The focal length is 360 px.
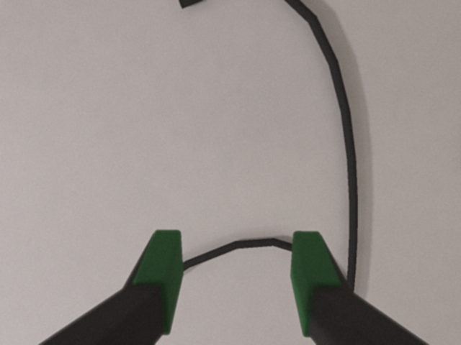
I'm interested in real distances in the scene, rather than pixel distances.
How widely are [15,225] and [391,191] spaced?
188 mm

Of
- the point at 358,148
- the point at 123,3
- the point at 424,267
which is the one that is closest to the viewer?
the point at 123,3

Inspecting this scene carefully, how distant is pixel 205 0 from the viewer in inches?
5.69

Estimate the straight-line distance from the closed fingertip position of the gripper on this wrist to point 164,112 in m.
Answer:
0.075

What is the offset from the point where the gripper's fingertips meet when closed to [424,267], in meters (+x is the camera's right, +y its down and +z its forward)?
(0.099, 0.022, 0.067)

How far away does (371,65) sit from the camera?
15.3cm

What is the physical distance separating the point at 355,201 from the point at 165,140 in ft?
0.306

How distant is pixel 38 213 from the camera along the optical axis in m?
0.181

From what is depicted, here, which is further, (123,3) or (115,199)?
(115,199)

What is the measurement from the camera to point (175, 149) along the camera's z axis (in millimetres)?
167

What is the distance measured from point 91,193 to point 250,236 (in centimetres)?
8.2

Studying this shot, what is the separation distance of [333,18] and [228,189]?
0.087 m

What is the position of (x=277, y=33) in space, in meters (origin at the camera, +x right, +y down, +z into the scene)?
(0.019, -0.057, 0.149)

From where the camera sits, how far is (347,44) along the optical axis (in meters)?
0.150

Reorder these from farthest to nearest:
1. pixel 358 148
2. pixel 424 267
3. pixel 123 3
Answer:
pixel 424 267 > pixel 358 148 > pixel 123 3

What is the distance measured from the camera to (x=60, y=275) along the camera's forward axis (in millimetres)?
194

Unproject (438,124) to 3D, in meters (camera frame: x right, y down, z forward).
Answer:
(0.093, -0.021, 0.162)

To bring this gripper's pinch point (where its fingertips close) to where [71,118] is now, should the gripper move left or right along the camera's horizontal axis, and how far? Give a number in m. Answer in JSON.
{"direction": "left", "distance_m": 0.074}

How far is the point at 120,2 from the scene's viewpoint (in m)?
0.145

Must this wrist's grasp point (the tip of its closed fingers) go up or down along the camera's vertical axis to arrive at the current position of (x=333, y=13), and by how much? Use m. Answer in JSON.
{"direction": "up", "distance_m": 0.092}

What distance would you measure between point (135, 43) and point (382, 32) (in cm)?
10.2

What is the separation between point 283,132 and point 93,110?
86mm

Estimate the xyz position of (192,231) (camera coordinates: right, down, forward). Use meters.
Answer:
(-0.019, 0.030, 0.183)

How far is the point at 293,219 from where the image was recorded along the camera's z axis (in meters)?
0.180

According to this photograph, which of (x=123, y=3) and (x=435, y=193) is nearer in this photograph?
(x=123, y=3)

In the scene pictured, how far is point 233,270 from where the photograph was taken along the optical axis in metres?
0.192
